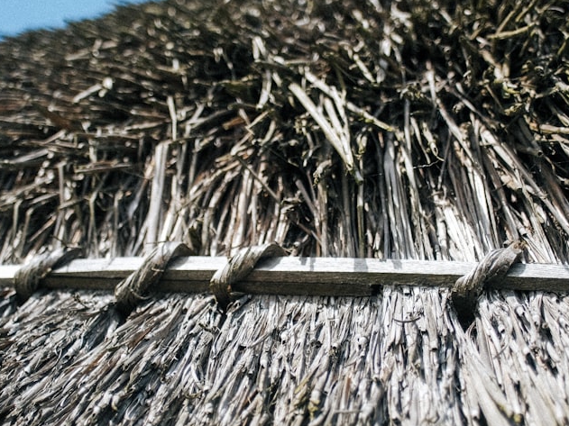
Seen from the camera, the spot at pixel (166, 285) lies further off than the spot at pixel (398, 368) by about 5 inches.
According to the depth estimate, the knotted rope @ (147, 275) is 20 inches from the camera.
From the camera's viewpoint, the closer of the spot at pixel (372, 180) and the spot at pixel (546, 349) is the spot at pixel (546, 349).
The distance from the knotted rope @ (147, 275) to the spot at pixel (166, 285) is 1 inch.
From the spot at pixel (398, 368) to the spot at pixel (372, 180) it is 9 inches.
